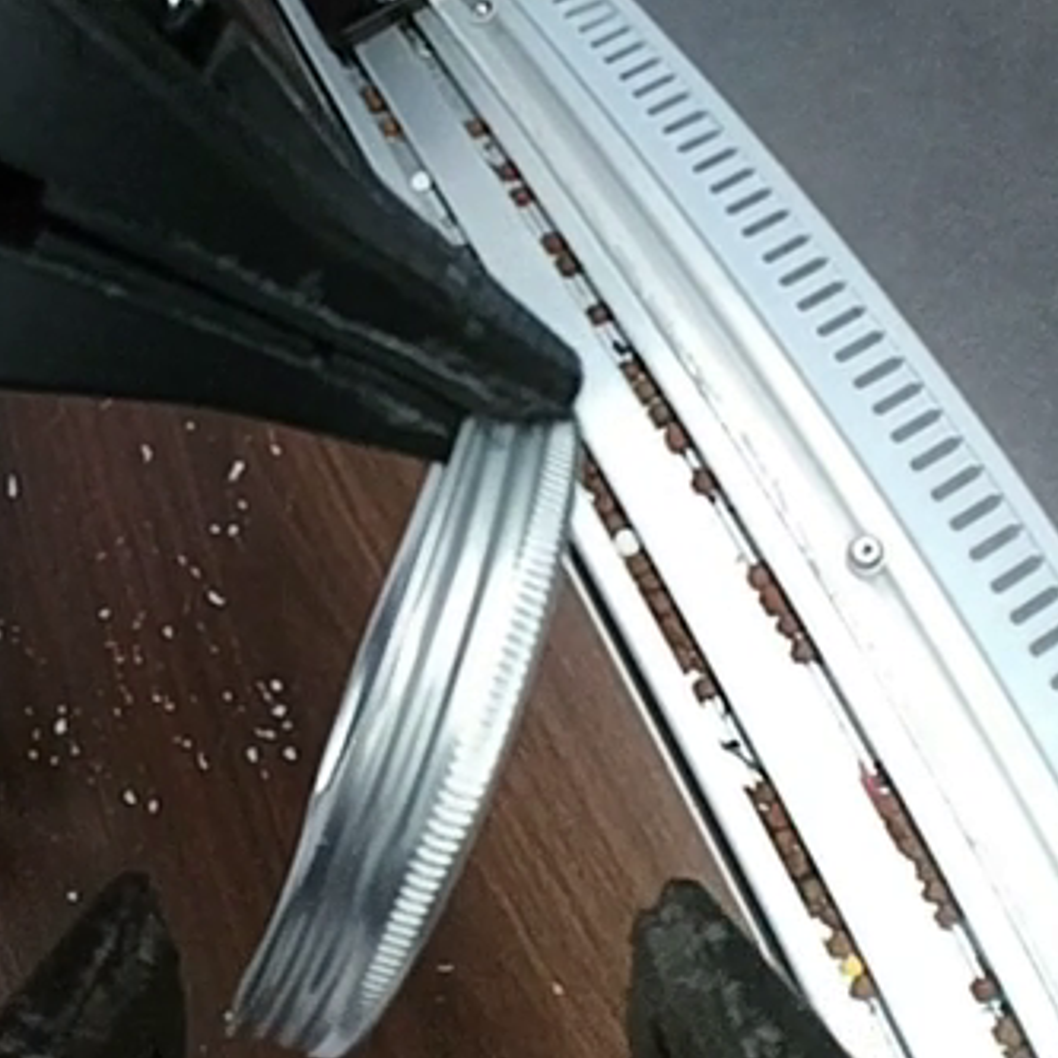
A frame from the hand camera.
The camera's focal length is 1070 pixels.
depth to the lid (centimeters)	8
